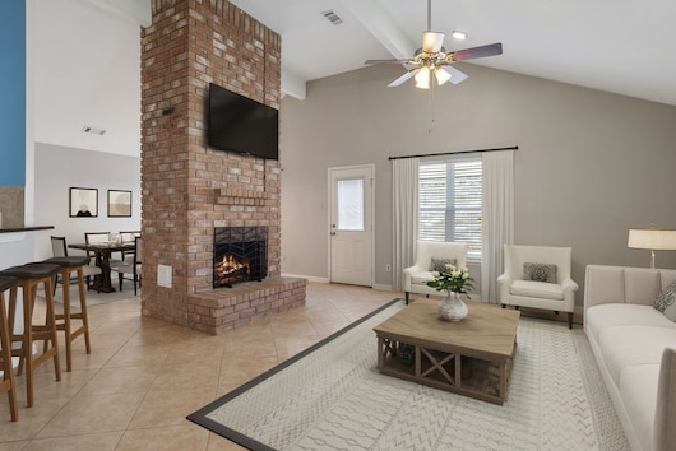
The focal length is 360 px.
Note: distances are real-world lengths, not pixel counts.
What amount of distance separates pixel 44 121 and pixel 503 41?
6.55 m

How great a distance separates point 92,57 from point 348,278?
193 inches

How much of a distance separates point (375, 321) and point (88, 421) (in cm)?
282

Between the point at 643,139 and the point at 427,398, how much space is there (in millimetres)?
4042

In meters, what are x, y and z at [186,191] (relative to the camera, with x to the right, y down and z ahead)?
(-1.54, -0.34, 3.61)

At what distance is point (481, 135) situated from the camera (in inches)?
202

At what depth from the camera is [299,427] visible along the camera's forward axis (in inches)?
81.9

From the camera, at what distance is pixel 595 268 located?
3.52m

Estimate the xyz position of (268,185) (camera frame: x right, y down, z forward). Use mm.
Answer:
(-910, -523, 4663)

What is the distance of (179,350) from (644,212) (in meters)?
5.20

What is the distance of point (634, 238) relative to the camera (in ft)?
12.2

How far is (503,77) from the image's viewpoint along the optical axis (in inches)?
196

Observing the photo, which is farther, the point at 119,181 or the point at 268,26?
the point at 119,181

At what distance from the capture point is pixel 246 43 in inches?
166

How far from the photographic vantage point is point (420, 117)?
5.52 m

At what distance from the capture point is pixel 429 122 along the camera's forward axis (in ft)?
17.9

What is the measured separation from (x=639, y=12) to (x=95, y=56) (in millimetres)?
5742

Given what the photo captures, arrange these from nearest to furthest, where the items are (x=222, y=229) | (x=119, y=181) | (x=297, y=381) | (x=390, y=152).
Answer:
(x=297, y=381)
(x=222, y=229)
(x=390, y=152)
(x=119, y=181)

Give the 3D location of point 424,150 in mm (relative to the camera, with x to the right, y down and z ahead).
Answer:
(1274, -1120, 5502)

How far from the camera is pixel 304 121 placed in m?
6.55

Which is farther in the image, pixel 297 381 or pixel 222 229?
pixel 222 229

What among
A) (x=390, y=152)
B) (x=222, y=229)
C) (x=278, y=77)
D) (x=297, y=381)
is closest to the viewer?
(x=297, y=381)

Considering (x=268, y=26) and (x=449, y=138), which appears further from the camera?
(x=449, y=138)
